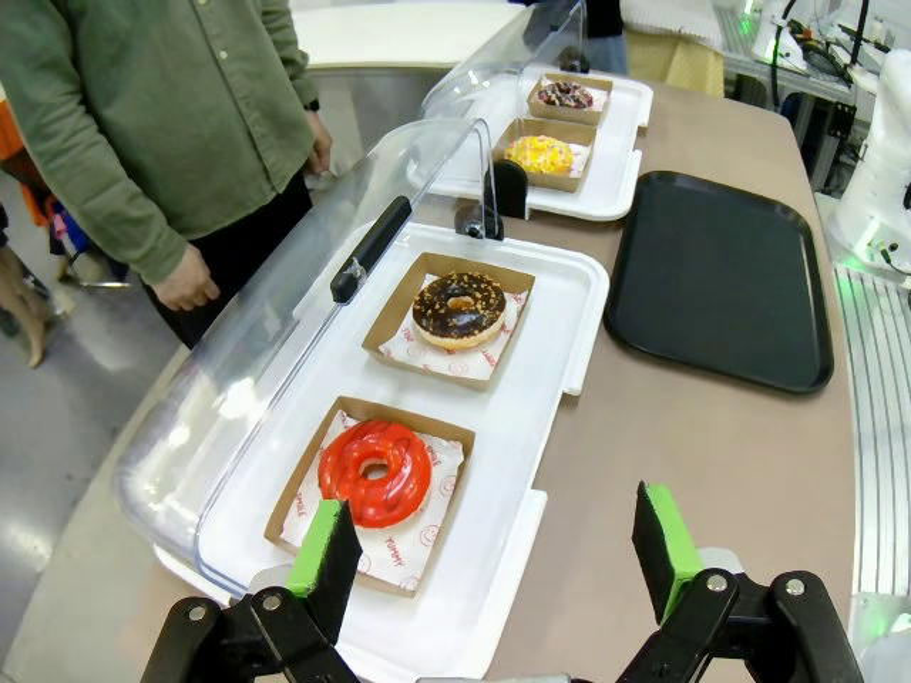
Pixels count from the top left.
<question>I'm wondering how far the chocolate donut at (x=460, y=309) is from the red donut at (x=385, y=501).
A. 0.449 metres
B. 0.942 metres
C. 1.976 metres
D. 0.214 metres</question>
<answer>D</answer>
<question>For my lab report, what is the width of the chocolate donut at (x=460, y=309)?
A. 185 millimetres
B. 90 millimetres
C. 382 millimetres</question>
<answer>B</answer>
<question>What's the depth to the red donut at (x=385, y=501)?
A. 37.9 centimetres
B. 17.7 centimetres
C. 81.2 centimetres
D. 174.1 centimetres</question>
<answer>A</answer>
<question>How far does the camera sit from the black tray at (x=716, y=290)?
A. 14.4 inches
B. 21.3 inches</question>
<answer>B</answer>
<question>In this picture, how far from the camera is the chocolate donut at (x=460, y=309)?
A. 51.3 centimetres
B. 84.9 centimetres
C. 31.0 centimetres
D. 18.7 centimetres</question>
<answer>A</answer>
